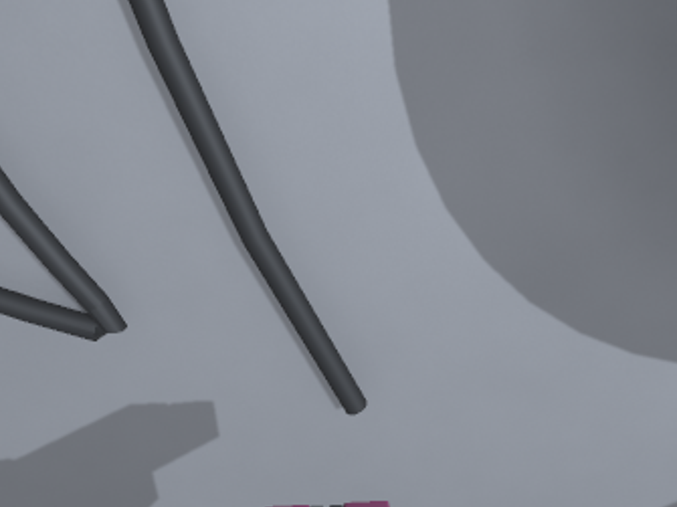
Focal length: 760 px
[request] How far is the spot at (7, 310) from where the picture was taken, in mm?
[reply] 176 mm
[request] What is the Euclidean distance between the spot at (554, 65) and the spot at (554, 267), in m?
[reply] 0.045 m
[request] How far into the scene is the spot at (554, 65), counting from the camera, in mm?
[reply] 152 mm
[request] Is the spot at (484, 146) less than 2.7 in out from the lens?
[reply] nope
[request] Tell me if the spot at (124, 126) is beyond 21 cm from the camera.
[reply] nope
